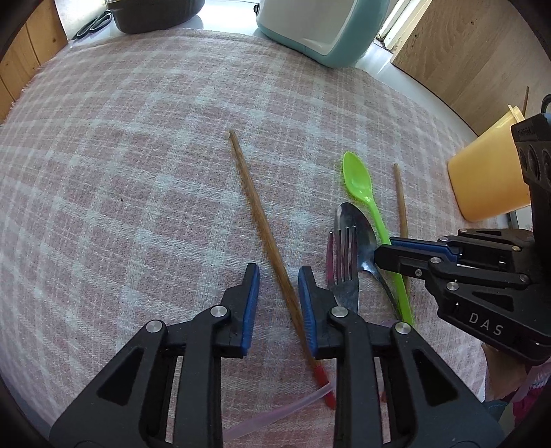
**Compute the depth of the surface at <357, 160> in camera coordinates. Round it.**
It's 6 inches away.

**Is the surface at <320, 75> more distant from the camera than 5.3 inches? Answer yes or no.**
yes

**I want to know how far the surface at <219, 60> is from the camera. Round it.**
Around 7 inches.

